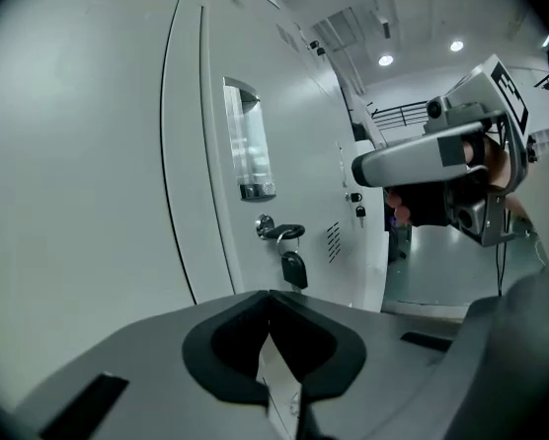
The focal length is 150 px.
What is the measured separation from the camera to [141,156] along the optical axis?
0.224ft

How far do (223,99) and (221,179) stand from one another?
0.077 metres

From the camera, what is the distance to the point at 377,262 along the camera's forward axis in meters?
0.642

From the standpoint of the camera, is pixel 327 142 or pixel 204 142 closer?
pixel 204 142

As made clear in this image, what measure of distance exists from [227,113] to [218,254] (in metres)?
0.122

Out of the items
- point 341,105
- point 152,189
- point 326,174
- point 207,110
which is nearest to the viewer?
point 152,189

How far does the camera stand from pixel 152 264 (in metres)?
0.074

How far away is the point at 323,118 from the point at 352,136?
328 mm

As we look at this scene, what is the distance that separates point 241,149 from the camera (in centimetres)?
12.5

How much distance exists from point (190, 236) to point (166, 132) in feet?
0.243

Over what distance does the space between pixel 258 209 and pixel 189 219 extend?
0.209 feet

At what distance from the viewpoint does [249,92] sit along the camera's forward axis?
0.131 metres

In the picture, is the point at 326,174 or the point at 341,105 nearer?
the point at 326,174

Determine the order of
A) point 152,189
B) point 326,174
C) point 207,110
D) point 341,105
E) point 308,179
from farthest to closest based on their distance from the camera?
1. point 341,105
2. point 326,174
3. point 308,179
4. point 207,110
5. point 152,189

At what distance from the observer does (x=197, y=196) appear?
3.83 inches

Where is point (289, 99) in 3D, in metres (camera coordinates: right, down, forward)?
(0.024, -0.182, 0.189)

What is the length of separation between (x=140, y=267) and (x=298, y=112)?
26.9 centimetres

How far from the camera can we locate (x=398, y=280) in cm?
109.6

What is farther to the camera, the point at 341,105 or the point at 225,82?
the point at 341,105

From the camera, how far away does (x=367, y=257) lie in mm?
594

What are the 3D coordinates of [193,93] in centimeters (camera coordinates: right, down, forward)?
(-6.4, -10.2, 8.8)

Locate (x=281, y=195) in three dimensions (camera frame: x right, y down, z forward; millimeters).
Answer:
(8, -28, 166)

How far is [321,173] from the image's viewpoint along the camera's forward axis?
249 mm
